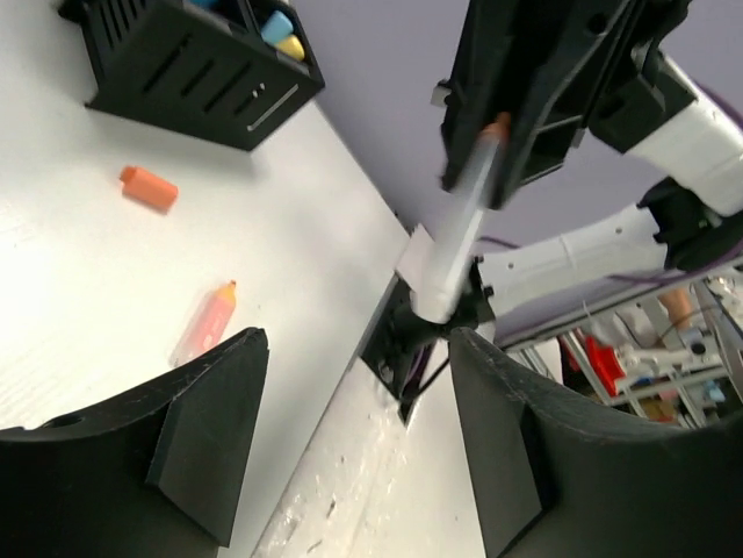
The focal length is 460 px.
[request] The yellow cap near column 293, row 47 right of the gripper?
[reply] Nope
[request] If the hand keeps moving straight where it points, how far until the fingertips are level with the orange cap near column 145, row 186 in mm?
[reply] It's 225 mm.
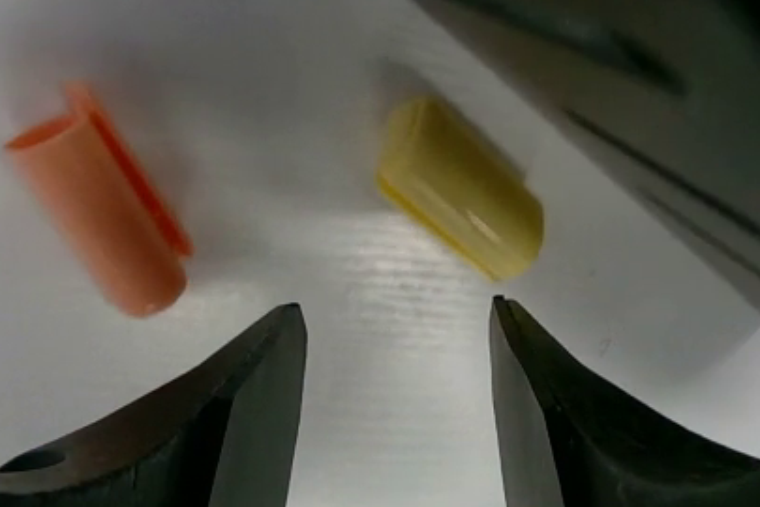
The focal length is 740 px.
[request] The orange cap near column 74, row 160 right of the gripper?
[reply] Nope
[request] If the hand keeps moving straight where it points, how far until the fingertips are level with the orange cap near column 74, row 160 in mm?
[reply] It's 10 mm.
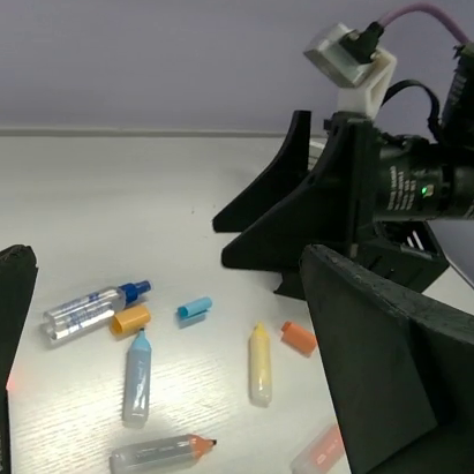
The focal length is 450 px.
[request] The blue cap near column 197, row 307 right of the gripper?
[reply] Yep
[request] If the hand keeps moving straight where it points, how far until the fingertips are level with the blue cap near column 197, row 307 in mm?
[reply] It's 162 mm.
